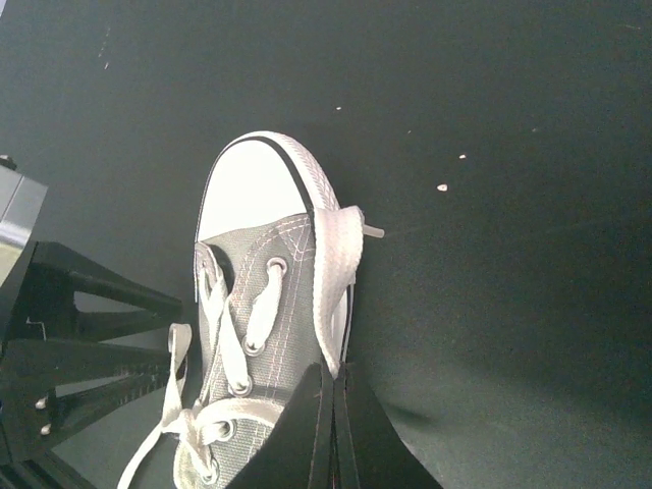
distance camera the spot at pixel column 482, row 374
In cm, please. 16.9 cm.
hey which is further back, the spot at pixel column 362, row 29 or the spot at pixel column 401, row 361 The spot at pixel column 362, row 29.
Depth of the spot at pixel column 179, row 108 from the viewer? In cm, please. 29.7 cm.
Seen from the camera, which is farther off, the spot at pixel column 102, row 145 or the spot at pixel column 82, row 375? The spot at pixel column 102, row 145.
